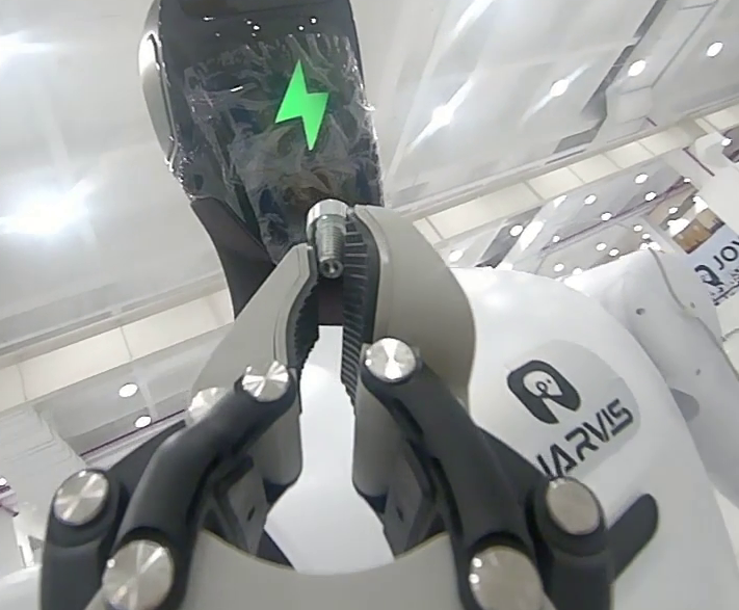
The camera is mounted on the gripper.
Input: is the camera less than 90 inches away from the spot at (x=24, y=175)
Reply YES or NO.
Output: NO
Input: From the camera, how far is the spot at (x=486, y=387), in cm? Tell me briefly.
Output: The spot at (x=486, y=387) is at a depth of 26 centimeters.
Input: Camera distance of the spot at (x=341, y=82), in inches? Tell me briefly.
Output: The spot at (x=341, y=82) has a depth from the camera of 13 inches.
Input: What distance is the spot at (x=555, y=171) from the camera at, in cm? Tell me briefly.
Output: The estimated depth of the spot at (x=555, y=171) from the camera is 575 centimeters.
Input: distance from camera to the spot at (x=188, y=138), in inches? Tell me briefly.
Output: The distance between the lens and the spot at (x=188, y=138) is 12 inches.
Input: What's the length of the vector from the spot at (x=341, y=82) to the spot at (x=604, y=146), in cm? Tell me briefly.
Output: Straight-line distance, the spot at (x=341, y=82) to the spot at (x=604, y=146): 657 centimeters.
